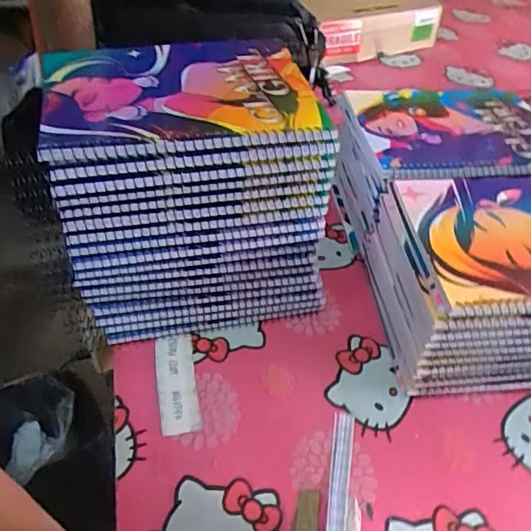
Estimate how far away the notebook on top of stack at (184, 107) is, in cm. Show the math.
Opposite edges: (37, 144), (330, 118)
Actual size ≈ 22.0 cm
Apparent size = sqrt((330 - 37)^2 + (144 - 118)^2) = 294 px
Focal length ≈ 530 px
Depth = focal length * actual size / apparent size = 530 * 22.0 / 294 = 39.7 cm
